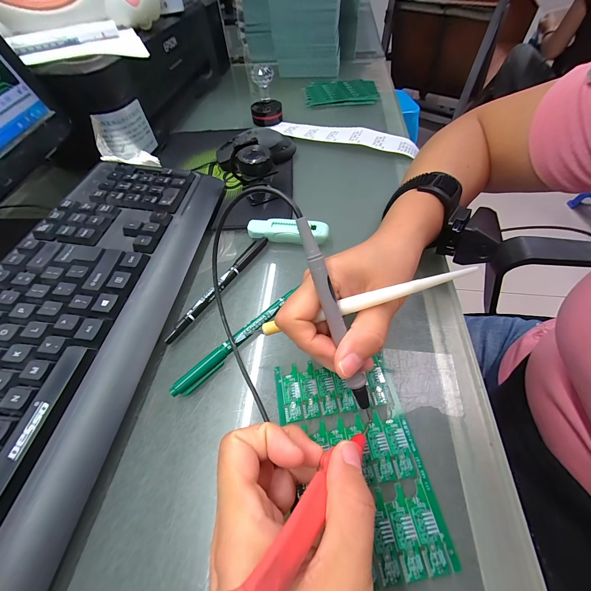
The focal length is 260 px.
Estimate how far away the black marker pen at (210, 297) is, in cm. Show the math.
Opposite edges: (265, 238), (165, 343)
True size across the view ~ 14.0 cm
Apparent size = sqrt((265 - 165)**2 + (343 - 238)**2) = 145 px
Distance from the camera = focal length * true size / apparent size = 260 * 14.0 / 145 = 25.1 cm
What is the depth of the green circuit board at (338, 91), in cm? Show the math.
Opposite edges: (304, 94), (378, 91)
True size across the view ~ 14.2 cm
Apparent size = sqrt((378 - 304)**2 + (94 - 91)**2) = 74 px
Distance from the camera = focal length * true size / apparent size = 260 * 14.2 / 74 = 49.9 cm
